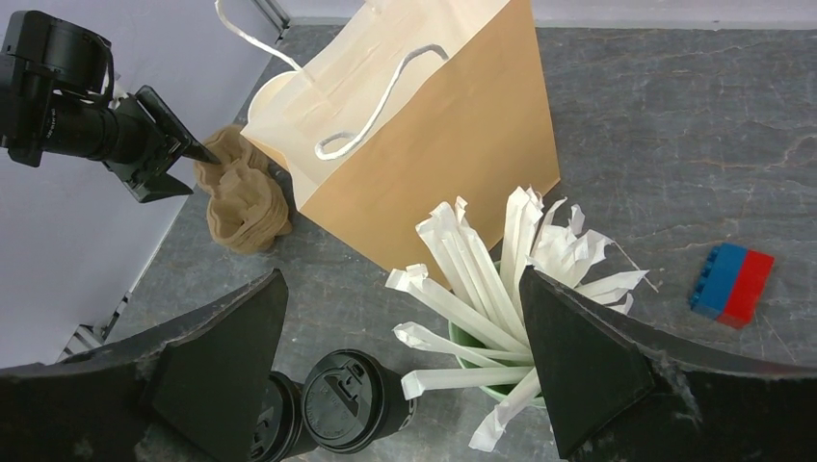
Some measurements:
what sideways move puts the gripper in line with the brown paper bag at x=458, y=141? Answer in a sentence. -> I'd say 42 millimeters to the right.
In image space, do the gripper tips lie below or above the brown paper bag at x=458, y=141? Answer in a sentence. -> The gripper tips appear below the brown paper bag at x=458, y=141 in the image.
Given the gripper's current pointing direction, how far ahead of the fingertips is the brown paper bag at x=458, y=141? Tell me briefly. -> Still 180 millimeters.
